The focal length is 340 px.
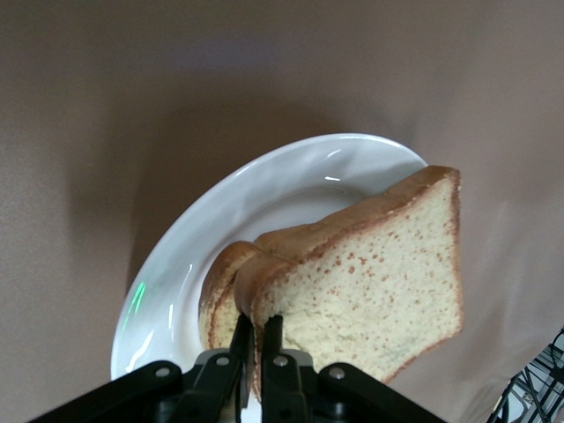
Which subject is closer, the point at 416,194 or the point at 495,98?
the point at 416,194

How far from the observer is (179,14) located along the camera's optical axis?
13.7 cm

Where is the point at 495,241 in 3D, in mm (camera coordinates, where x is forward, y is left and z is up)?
(341, -213, -29)

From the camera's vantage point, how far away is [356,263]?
159 millimetres

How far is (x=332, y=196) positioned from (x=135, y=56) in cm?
11.4

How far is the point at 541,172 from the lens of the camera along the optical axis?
0.329 m

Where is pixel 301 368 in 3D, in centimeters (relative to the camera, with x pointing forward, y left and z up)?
(12.0, -0.6, -5.5)

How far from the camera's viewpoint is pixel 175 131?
0.155m

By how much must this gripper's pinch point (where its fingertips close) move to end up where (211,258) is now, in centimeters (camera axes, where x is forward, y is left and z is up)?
(0.1, 2.4, 3.8)

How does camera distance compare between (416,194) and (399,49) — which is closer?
(416,194)

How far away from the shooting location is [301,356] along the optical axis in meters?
0.126

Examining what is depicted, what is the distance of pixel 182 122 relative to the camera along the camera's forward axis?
0.154 m

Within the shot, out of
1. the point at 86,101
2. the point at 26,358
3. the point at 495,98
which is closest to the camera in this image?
the point at 86,101

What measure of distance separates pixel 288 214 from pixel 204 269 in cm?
5.1

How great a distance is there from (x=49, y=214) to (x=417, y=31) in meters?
0.213

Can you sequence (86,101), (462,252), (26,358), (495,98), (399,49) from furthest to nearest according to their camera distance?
(462,252) → (495,98) → (399,49) → (26,358) → (86,101)

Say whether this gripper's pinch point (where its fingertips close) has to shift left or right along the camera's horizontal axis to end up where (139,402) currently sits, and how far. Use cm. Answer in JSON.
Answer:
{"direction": "left", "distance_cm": 3.1}

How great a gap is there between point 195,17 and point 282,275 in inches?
4.45

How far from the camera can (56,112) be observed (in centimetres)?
13.1

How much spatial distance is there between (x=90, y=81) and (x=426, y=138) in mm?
203

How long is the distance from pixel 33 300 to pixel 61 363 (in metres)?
0.041

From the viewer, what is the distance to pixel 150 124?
14.8 centimetres

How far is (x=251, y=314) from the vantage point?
13.7 centimetres

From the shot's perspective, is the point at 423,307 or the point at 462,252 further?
the point at 462,252

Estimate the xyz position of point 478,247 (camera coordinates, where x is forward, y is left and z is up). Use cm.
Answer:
(32.8, -18.8, -3.3)

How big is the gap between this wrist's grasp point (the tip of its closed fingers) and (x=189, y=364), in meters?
0.053

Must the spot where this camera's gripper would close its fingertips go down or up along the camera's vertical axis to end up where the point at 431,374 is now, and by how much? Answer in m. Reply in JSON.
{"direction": "down", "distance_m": 0.128}
